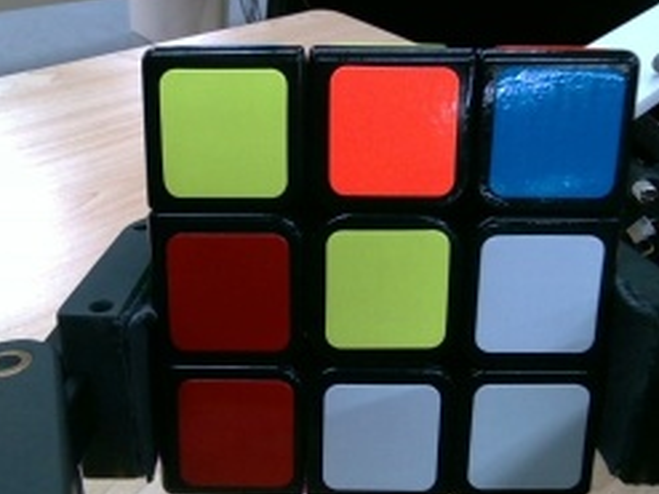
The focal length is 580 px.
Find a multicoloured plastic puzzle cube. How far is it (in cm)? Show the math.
Location: (388, 182)
Edges: (153, 271), (612, 271)
Size in the image = 612 - 153 = 459 px
Physical size ≈ 6.1 cm
Depth = focal length × physical size / size in the image = 580 × 6.1 / 459 = 7.7 cm
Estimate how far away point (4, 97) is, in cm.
42.5
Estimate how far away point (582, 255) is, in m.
0.075
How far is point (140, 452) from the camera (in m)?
0.077
